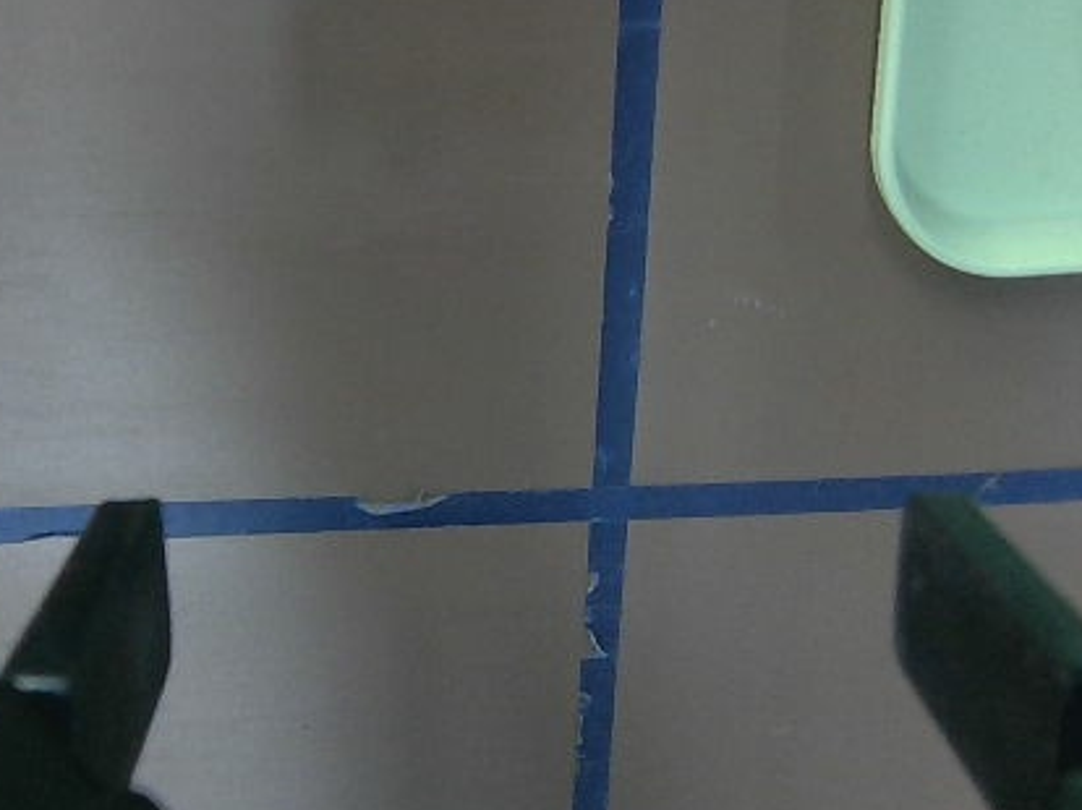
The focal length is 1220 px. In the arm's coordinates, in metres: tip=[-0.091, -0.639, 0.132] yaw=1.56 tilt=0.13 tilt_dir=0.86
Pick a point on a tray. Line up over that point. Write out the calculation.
Tray: pixel (1067, 11)
Where the gripper would land: (445, 237)
Gap right in the image ≈ 0.144 m
Gap up in the image ≈ 0.048 m
Image right, in the arm's axes = (cos(yaw), sin(yaw)) = (cos(1.56), sin(1.56)) = (0.011, 1.000)
Image up, in the arm's axes = (-sin(yaw), cos(yaw)) = (-1.000, 0.011)
Move = gap right × image right + gap up × image up = 0.144 × (0.011, 1.000) + 0.048 × (-1.000, 0.011) = (-0.046, 0.145) m
Goal = tip + move = (-0.091, -0.639) + (-0.046, 0.145) = (-0.137, -0.494) m
Length of the move = √((-0.046)² + 0.145²) = 0.152 m
Lined up already (within 0.02 m)? 0.152 ≥ 0.02, so no
